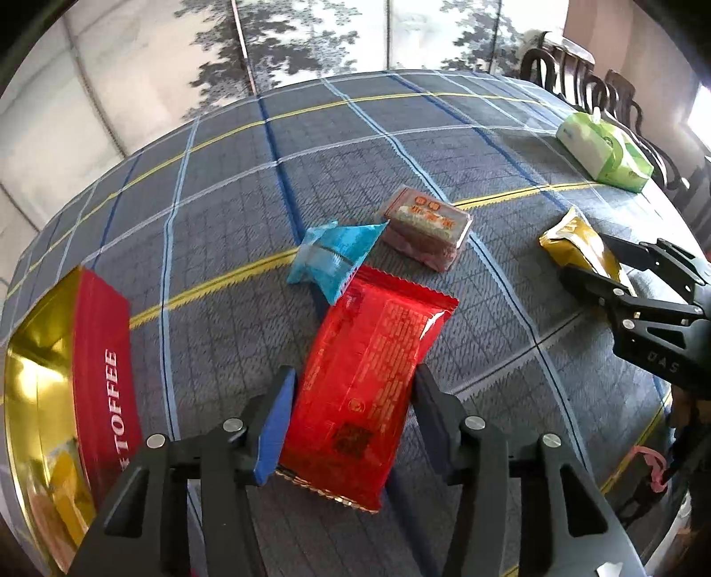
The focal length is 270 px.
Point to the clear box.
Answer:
(427, 227)

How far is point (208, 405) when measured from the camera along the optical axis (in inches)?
4.73

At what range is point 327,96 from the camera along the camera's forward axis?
28.3cm

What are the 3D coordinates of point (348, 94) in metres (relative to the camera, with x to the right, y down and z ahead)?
(-0.008, -0.270, 0.282)

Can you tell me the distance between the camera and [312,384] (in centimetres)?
11.0

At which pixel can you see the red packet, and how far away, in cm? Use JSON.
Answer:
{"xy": [365, 382], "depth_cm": 10.9}

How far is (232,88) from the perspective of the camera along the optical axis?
1.850 feet

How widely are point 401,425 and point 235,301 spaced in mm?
111

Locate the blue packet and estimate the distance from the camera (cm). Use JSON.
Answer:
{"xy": [333, 260], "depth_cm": 12.3}

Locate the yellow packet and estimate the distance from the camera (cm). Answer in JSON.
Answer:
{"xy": [573, 244], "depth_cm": 13.0}

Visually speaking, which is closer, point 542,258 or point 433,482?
point 433,482

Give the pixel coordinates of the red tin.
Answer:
[100,369]

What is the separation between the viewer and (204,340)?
13.7 cm

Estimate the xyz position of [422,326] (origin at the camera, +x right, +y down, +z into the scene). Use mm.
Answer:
(31, 11, 120)

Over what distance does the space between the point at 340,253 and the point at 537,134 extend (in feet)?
1.081

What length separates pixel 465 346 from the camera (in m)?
0.130

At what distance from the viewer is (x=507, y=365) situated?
0.123 meters

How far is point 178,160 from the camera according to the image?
0.239 meters

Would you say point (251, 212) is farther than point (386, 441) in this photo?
Yes

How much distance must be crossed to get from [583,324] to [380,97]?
1.080 ft

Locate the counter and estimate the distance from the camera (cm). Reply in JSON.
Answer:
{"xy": [213, 337], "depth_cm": 13.8}

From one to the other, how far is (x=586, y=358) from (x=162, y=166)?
438 millimetres
